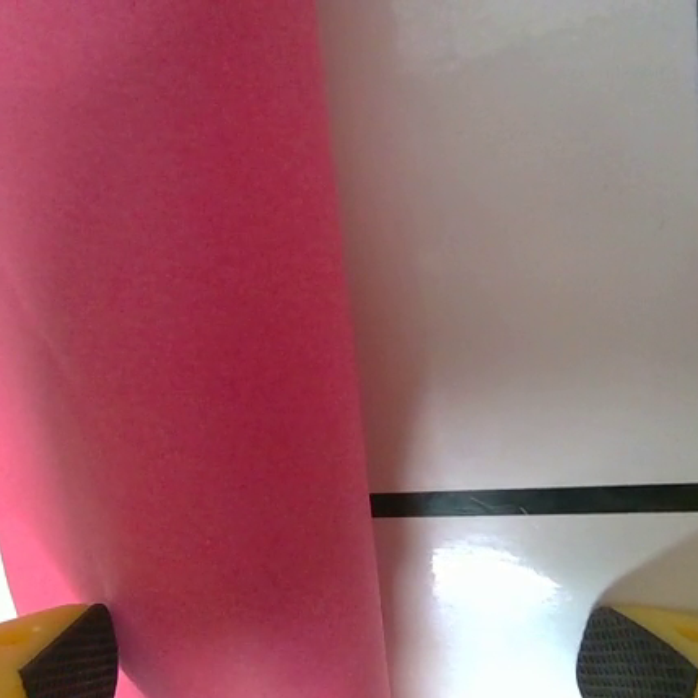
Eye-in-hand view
* **left-right and up-down from the gripper axis to the strip seen at <148, 360> (cm; positive means right and down):** (-2.9, -3.7)
* **forward gripper travel left to the strip seen at <148, 360> (cm):** 1.5
